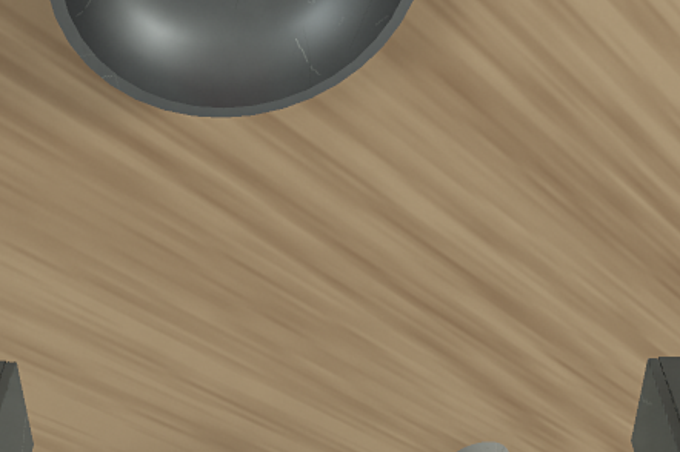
measured fingertip distance to the spot at pixel [583, 169]:
23.4 cm
